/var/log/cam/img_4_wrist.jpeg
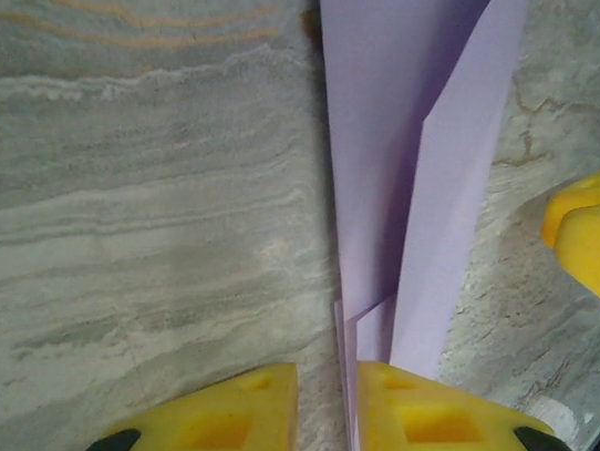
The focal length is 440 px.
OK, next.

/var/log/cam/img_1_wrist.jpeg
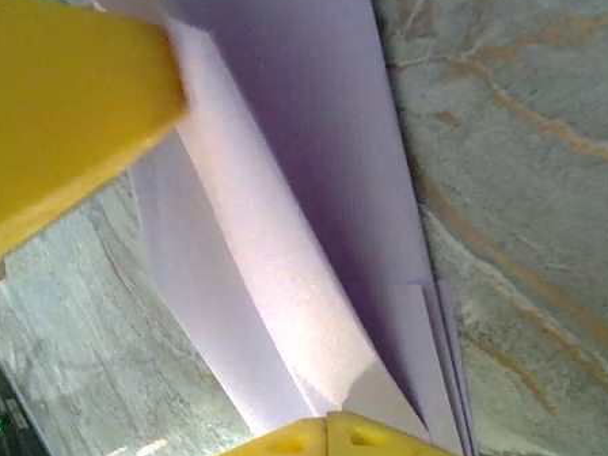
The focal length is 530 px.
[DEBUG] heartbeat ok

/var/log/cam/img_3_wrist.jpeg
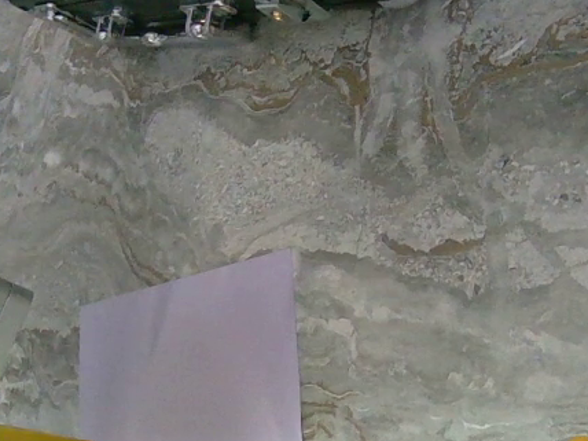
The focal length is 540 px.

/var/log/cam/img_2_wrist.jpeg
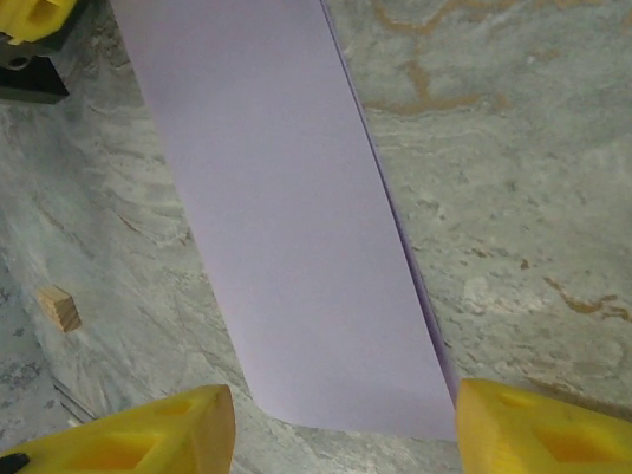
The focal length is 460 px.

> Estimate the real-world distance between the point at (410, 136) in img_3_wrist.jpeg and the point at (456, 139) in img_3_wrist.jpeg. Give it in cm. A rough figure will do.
2
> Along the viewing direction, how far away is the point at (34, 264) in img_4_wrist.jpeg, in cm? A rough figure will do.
6
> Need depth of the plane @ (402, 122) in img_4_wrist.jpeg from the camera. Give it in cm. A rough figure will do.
10
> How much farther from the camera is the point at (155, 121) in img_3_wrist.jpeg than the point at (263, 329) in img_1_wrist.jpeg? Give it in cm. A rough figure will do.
22
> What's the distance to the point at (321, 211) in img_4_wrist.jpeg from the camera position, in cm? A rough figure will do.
9
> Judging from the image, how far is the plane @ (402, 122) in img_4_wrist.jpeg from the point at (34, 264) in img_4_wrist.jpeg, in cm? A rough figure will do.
8
